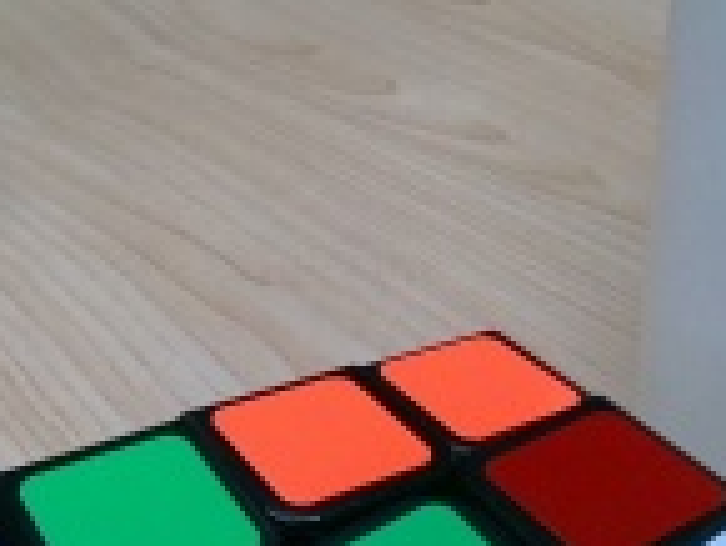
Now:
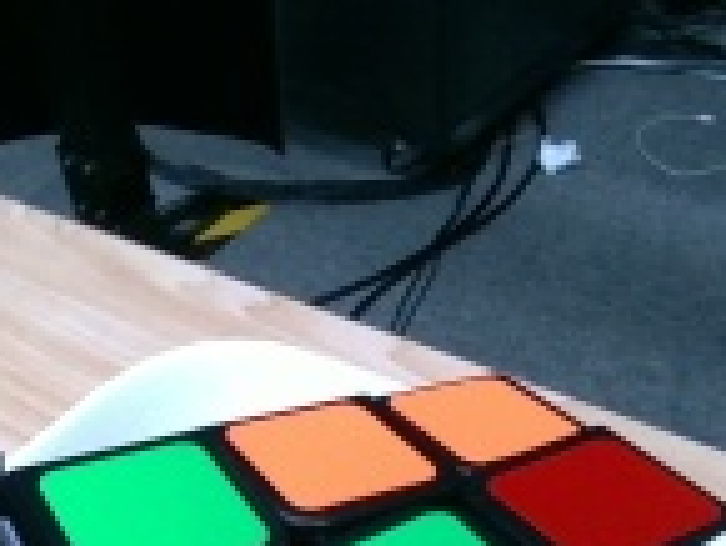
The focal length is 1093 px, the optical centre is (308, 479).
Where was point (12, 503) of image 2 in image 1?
on the gripper
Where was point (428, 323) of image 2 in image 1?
out of view
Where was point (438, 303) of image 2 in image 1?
out of view
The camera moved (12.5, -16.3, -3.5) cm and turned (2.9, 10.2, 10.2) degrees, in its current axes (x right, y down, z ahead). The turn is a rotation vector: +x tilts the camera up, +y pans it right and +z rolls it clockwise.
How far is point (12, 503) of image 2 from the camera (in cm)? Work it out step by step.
In image 1: it moves with the camera, so can't triangulate
Estimated depth ≈ 9.1 cm
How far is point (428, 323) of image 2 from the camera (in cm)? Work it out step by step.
In image 1: out of view, so can't triangulate
Estimated depth ≈ 145.5 cm
